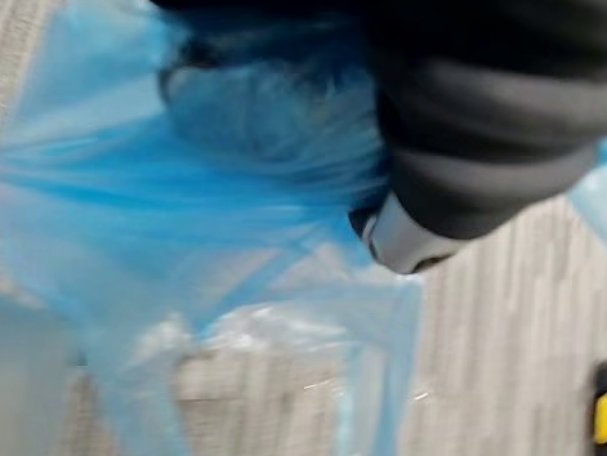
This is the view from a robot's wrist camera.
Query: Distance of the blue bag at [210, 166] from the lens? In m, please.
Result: About 0.141 m.
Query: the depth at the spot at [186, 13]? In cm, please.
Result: About 9.3 cm.
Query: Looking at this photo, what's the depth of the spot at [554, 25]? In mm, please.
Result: About 40 mm.
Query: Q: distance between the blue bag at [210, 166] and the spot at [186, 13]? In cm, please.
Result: About 5.6 cm.
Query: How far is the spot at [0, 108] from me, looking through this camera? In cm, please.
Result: About 47.5 cm.
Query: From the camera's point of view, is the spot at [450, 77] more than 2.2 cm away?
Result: Yes.
